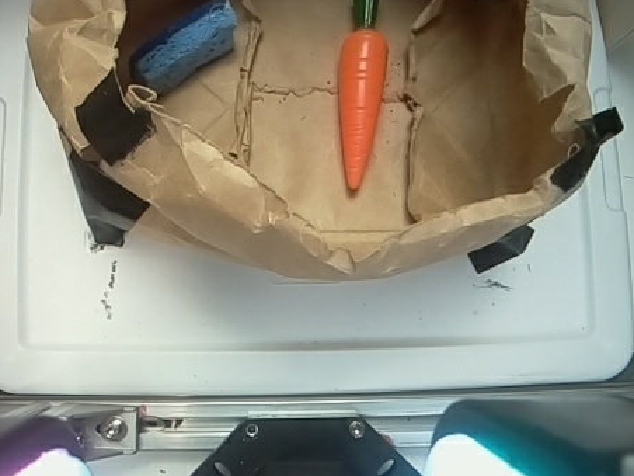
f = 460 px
<question>Tell me if the white plastic lid near x=293, y=332 is nearer to the camera than 40 cm.</question>
<answer>Yes</answer>
<question>i need the depth for the spot at pixel x=535, y=145</question>
<answer>Approx. 26.3 cm</answer>
<question>What distance is the carrot near x=361, y=91 from the camera at?</question>
<answer>Approx. 28.5 cm</answer>
<question>Please tell me the depth of the spot at pixel x=319, y=124 as seen from the camera.</question>
<answer>Approx. 30.1 cm</answer>
<question>Estimate depth: the spot at pixel x=403, y=350.</question>
<answer>Approx. 28.3 cm</answer>
<question>Depth reading at the spot at pixel x=292, y=458?</question>
<answer>Approx. 25.0 cm</answer>
